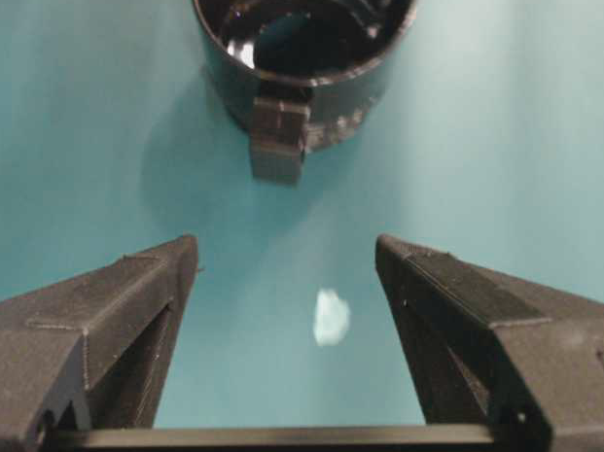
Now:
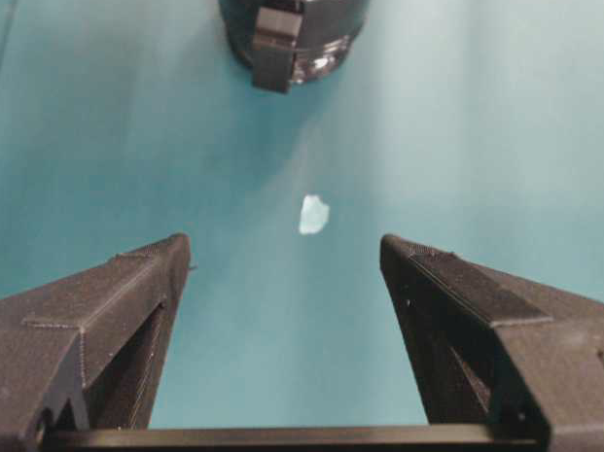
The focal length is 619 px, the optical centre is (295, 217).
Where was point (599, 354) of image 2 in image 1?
on the gripper
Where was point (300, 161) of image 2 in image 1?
[315, 251]
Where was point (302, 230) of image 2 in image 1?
[320, 340]
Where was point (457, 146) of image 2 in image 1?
[503, 221]
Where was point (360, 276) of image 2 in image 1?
[392, 394]
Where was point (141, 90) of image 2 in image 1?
[123, 171]
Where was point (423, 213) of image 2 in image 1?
hidden
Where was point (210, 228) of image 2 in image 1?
[212, 343]
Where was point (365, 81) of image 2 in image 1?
[389, 143]
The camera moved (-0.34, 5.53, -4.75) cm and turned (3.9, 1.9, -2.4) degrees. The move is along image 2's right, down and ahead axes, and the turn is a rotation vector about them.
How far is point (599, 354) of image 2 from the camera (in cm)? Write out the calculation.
Same point in image 1: it moves with the camera, so can't triangulate
Estimated depth ≈ 9.1 cm
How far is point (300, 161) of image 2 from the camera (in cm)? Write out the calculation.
Same point in image 1: (315, 251)
Lens distortion: small
Without the rotation = (315, 251) rotated by (-3.9, -1.9, 2.4) degrees = (292, 294)
Parallax in y = 294 − 161 = 133 px
Pixels from centre = 294 − 217 = 77 px
Depth = (focal length × move down − pixels from centre × move ahead) / parallax = (619 × 5.53 − 77 × (-4.75)) / 133 = (3423.07 − (-365.75)) / 133 = 3788.82 / 133 = 28.5 cm
